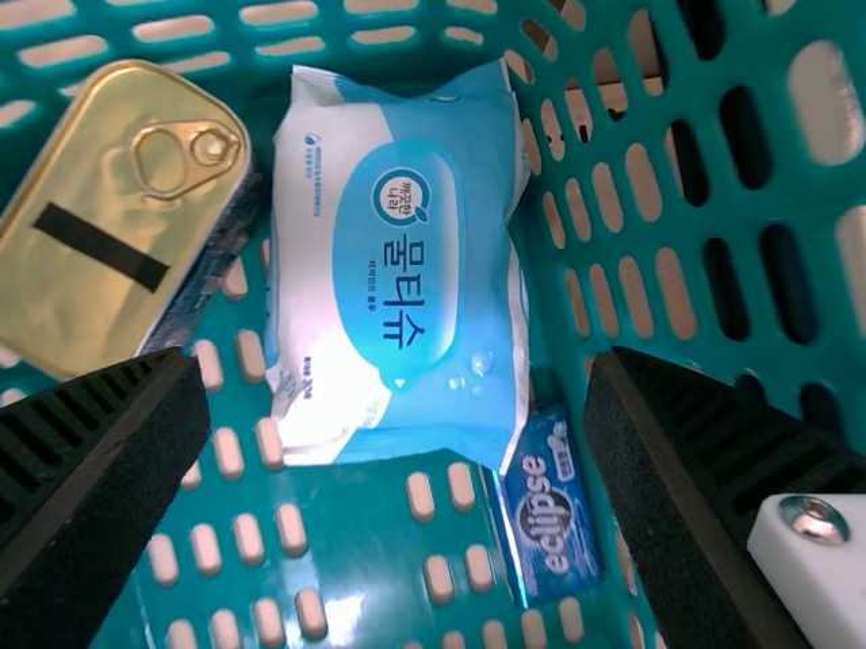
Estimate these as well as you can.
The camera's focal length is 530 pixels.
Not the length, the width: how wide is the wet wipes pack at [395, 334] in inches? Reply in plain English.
My estimate is 3.4 inches.
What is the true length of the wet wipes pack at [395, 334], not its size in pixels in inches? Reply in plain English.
I'd guess 5.2 inches.
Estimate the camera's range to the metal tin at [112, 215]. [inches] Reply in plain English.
6.3 inches, roughly.
